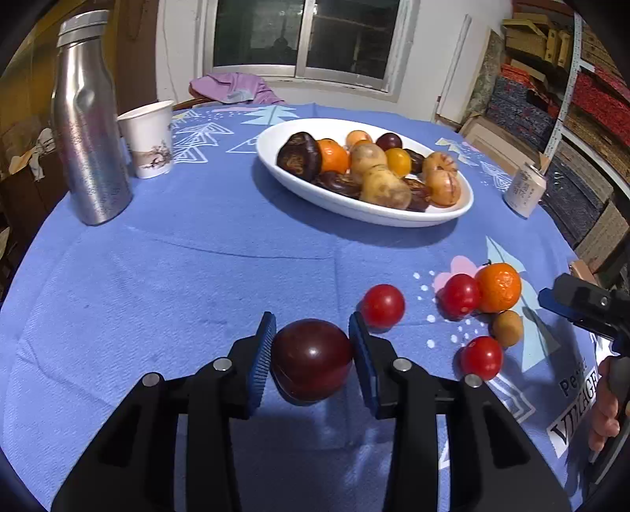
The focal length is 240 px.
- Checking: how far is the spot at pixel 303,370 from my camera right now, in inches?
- 3.6 in
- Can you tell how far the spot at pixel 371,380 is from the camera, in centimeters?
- 7.4 cm
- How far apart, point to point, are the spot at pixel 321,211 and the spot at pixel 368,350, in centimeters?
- 15.1 cm
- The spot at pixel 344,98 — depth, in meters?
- 1.146 m
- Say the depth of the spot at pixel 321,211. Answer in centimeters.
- 21.6 cm
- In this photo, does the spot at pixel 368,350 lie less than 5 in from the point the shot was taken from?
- yes
